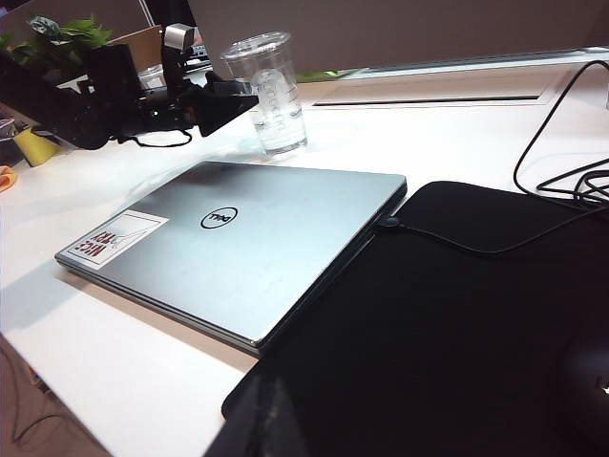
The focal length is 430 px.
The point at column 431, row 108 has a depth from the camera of 0.596 m.
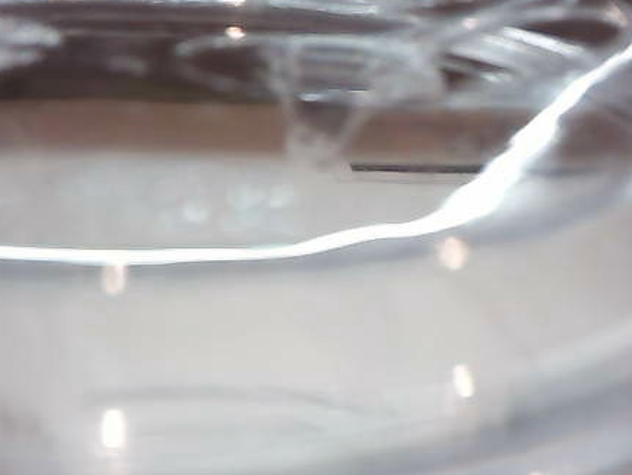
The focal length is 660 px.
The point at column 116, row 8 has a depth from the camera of 0.512 m.
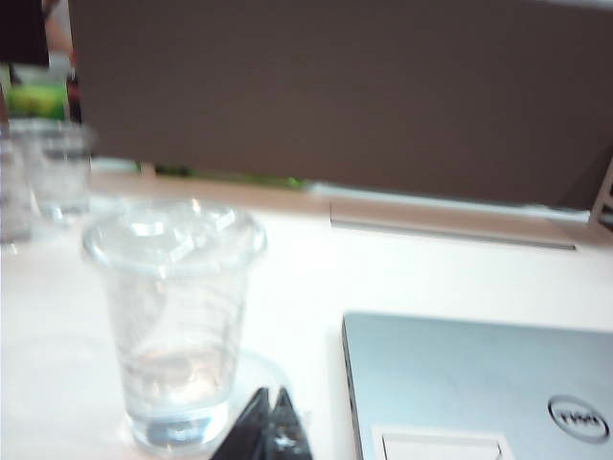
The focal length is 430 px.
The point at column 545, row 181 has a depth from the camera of 0.732 m.
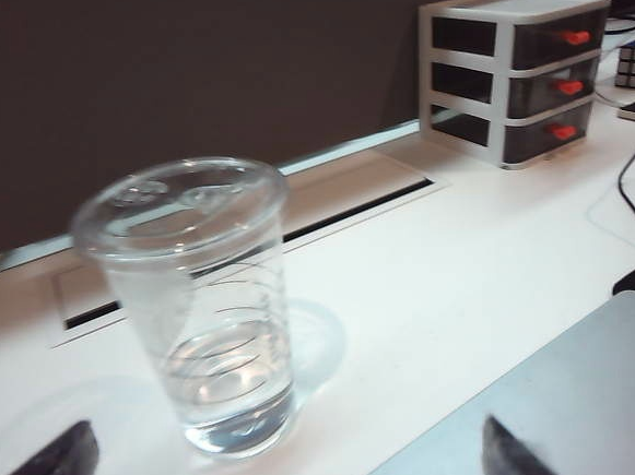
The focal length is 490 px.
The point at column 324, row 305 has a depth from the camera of 0.374 m.
